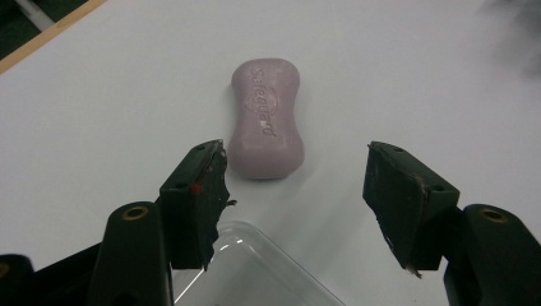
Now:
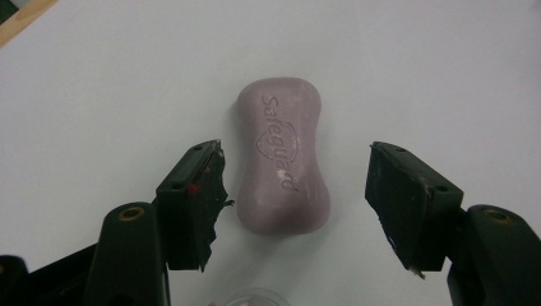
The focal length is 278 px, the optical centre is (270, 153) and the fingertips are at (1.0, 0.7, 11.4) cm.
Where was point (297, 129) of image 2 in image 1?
[278, 92]
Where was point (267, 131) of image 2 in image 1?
[253, 94]
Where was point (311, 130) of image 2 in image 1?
[291, 95]
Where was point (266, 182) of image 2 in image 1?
[250, 130]
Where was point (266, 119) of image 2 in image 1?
[253, 85]
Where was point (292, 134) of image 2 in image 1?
[274, 95]
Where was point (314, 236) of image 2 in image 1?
[292, 183]
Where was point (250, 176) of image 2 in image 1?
[238, 127]
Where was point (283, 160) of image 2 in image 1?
[265, 114]
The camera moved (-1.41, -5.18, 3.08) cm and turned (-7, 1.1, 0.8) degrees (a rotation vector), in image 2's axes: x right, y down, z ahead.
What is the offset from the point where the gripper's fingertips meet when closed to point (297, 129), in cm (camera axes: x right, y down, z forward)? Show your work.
In image 1: (278, 92)
Lens distortion: small
With the camera's turn undone = (278, 92) rotated by (7, -1.1, -0.8) degrees = (272, 55)
Disparity in y = 55 − 129 = -74 px
Pixels from centre = 55 − 153 = -98 px
Depth = (focal length × move down − pixels from centre × move ahead) ÷ disparity = (278 × (-5.18) − (-98) × 3.08) ÷ (-74) = (-1440.04 − (-301.84)) ÷ (-74) = -1138.2 ÷ (-74) = 15.4 cm
Right of the camera = (x − centre x) × depth ÷ focal length = (297 − 270) × 15.4 ÷ 278 = 1.5 cm
Down from the camera = (y − centre y) × depth ÷ focal length = (129 − 153) × 15.4 ÷ 278 = -1.3 cm
Offset = (right, down, depth) − fingertips = (1.5, -1.3, 15.4) − (1.0, 0.7, 11.4) = (0.5, -2.0, 4.0) cm
Would closing now pinch that exact spot? no
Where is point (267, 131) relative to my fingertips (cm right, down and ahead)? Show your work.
In image 1: (253, 94)
Lens distortion: small
With the camera's turn undone = (253, 94) rotated by (7, -1.1, -0.8) degrees = (246, 58)
Disparity in y = 58 − 131 = -73 px
Pixels from centre = 58 − 153 = -95 px
Depth = (focal length × move down − pixels from centre × move ahead) ÷ disparity = (278 × (-5.18) − (-95) × 3.08) ÷ (-73) = (-1440.04 − (-292.6)) ÷ (-73) = -1147.44 ÷ (-73) = 15.7 cm
Right of the camera = (x − centre x) × depth ÷ focal length = (267 − 270) × 15.7 ÷ 278 = -0.2 cm
Down from the camera = (y − centre y) × depth ÷ focal length = (131 − 153) × 15.7 ÷ 278 = -1.2 cm
Offset = (right, down, depth) − fingertips = (-0.2, -1.2, 15.7) − (1.0, 0.7, 11.4) = (-1.2, -1.9, 4.3) cm
Would closing now pinch that exact spot? no
